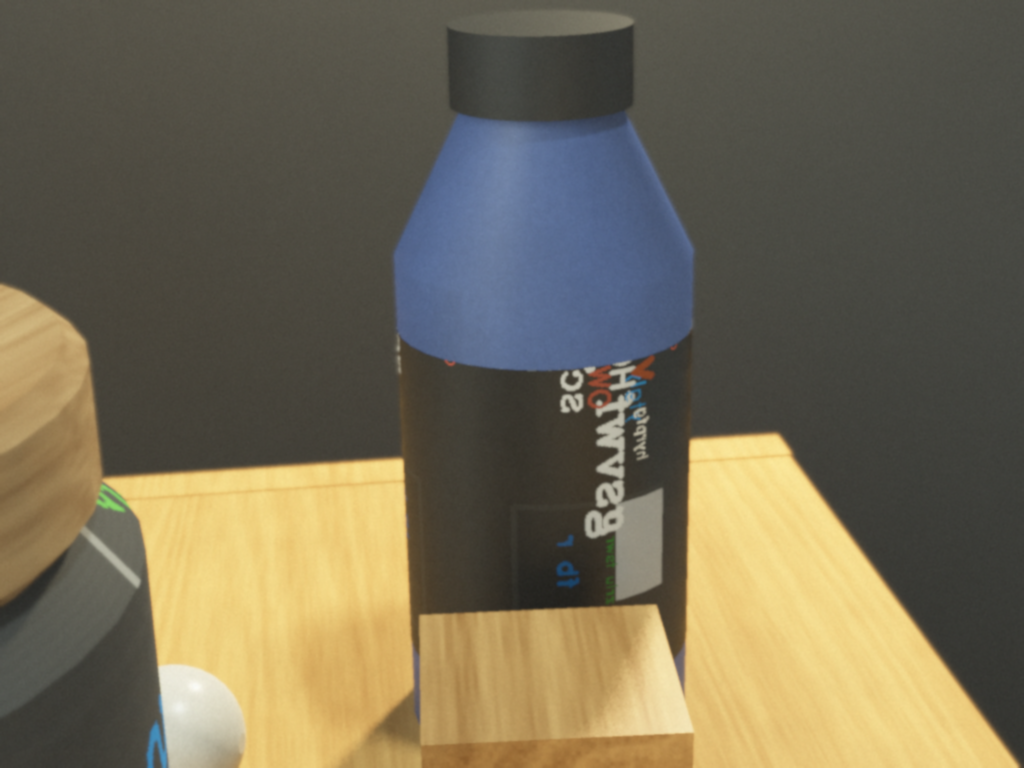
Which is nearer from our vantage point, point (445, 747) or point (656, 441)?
point (445, 747)

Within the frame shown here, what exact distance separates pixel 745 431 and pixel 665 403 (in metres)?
0.496

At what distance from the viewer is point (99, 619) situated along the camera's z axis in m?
0.134

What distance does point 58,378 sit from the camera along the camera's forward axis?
13.4 centimetres

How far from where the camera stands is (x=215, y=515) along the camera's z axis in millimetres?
388

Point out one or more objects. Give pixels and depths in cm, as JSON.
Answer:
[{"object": "bottle", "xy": [544, 338], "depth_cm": 25.7}]

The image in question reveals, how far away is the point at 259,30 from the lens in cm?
63.2

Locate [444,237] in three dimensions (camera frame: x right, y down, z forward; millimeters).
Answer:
(-11, -23, 262)

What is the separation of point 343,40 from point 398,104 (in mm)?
34

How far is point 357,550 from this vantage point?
0.368 m

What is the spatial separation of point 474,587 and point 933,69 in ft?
1.709

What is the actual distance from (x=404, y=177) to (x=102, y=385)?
14.6cm

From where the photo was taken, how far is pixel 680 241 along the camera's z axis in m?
0.270

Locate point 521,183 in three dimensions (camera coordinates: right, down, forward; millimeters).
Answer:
(1, -31, 257)

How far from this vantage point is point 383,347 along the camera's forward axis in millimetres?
690

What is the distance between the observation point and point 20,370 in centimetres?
13.4

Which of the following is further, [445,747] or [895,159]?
[895,159]

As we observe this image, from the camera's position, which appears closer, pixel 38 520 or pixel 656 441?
pixel 38 520
